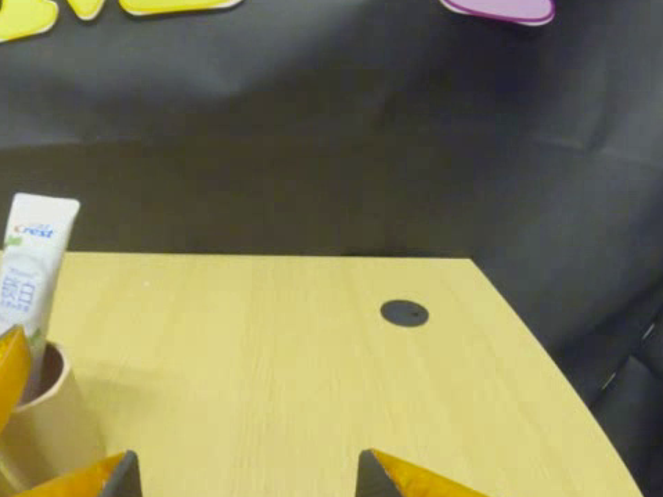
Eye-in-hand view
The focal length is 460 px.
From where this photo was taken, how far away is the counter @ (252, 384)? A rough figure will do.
Approx. 335 millimeters

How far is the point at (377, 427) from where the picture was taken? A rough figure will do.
Approx. 304 millimeters

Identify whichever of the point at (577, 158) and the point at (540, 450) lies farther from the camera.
The point at (577, 158)

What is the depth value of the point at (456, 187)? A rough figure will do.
Approx. 556 millimeters

